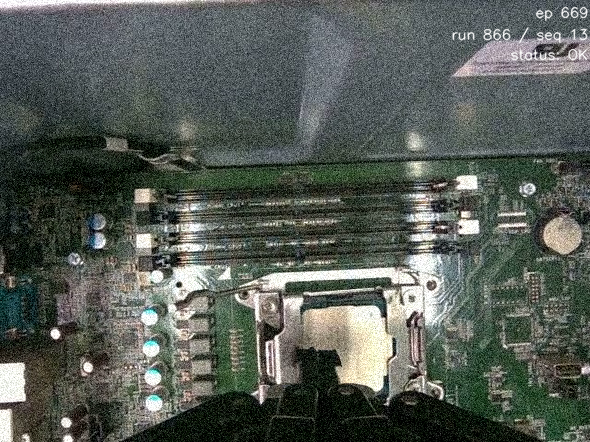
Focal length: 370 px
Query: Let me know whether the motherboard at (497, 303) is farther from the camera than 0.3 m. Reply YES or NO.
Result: NO.
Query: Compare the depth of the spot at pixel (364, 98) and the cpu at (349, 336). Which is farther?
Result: The cpu at (349, 336).
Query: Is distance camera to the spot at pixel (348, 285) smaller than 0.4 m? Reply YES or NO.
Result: YES.
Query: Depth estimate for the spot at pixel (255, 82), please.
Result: 0.089 m.
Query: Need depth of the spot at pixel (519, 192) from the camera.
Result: 0.188 m.
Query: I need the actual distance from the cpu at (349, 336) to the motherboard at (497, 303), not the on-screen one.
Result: 0.080 m.
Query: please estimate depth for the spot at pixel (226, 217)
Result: 0.182 m.
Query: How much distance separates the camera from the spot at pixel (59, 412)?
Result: 0.181 m.
